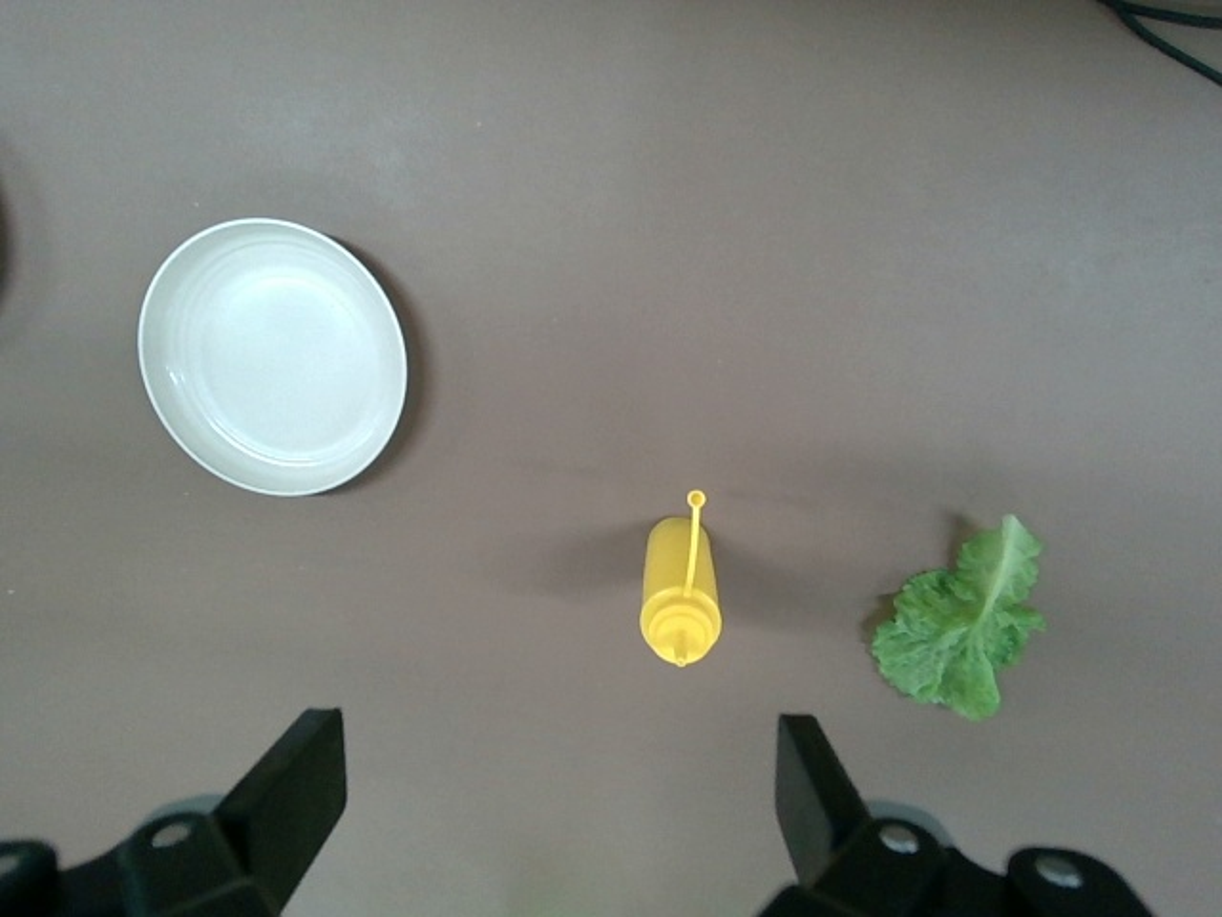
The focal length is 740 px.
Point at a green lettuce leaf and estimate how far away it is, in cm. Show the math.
Location: (961, 625)
Edge pixels: (911, 577), (1025, 643)
Size in pixels = sqrt((1025 - 911)**2 + (643 - 577)**2) = 132 px
Actual size ~ 10.1 cm
Distance from the camera = focal length * actual size / size in pixels = 740 * 10.1 / 132 = 56.6 cm
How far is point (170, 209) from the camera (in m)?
0.534
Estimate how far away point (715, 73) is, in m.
0.490
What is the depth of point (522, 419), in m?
0.555
